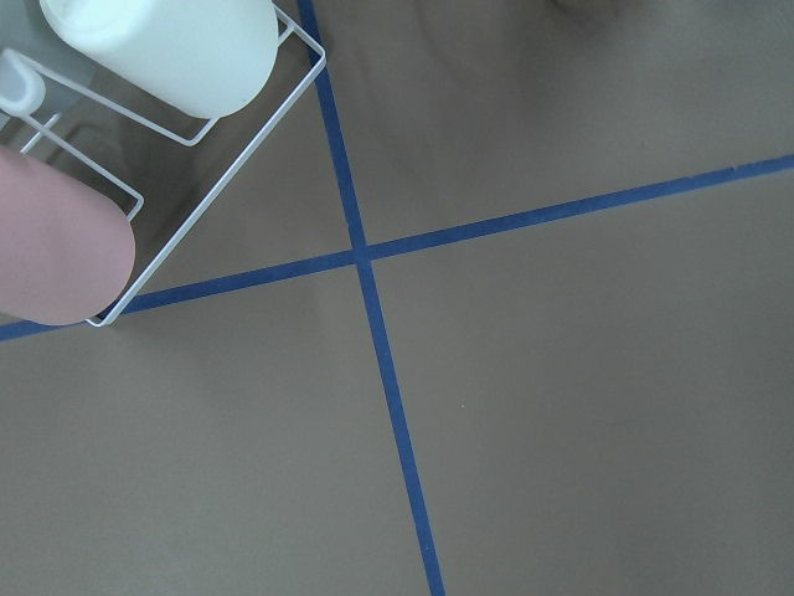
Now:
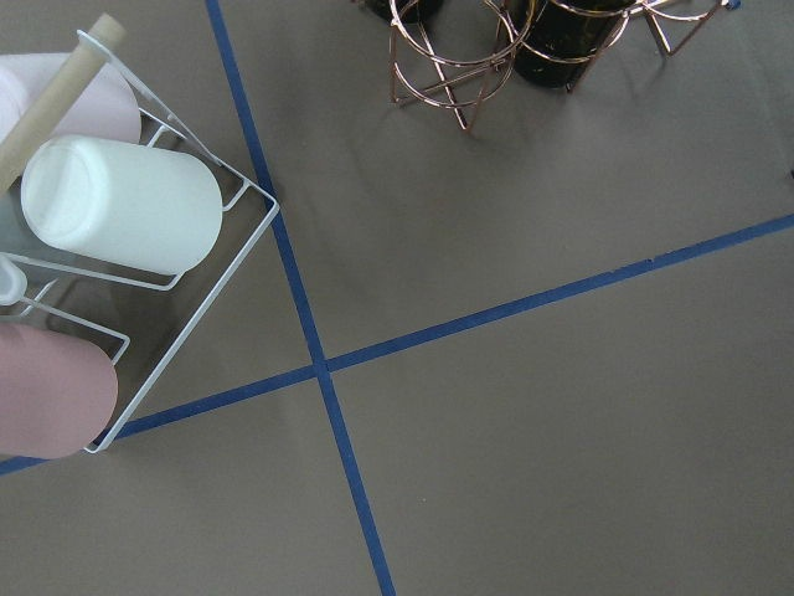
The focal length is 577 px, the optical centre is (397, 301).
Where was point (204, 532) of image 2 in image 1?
[219, 422]
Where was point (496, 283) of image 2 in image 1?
[565, 177]
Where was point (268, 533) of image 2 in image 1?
[290, 429]
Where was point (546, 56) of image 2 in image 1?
out of view
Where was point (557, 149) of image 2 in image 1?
[649, 29]
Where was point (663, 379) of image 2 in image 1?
[728, 299]
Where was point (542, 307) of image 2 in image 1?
[612, 209]
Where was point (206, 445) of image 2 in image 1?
[226, 328]
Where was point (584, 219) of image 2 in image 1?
[669, 114]
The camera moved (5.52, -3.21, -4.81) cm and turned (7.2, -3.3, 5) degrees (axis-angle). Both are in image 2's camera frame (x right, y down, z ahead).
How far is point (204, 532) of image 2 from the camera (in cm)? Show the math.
In image 1: (219, 422)
Lens distortion: small
Without the rotation = (219, 422) rotated by (-7.2, 3.3, -5) degrees = (264, 512)
Disparity in x = 264 - 204 = 60 px
Pixels from centre = 264 - 397 = -133 px
Depth = (focal length · move right - pixels from centre · move ahead) / disparity = (577 · 5.52 - (-133) · (-4.81)) / 60 = (3185.04 - 639.73) / 60 = 2545.31 / 60 = 42.4 cm
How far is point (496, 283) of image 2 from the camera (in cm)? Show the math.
In image 1: (565, 177)
Lens distortion: small
Without the rotation = (565, 177) rotated by (-7.2, 3.3, -5) degrees = (589, 234)
Disparity in x = 589 - 496 = 93 px
Pixels from centre = 589 - 397 = 192 px
Depth = (focal length · move right - pixels from centre · move ahead) / disparity = (577 · 5.52 - 192 · (-4.81)) / 93 = (3185.04 - (-923.52)) / 93 = 4108.56 / 93 = 44.2 cm
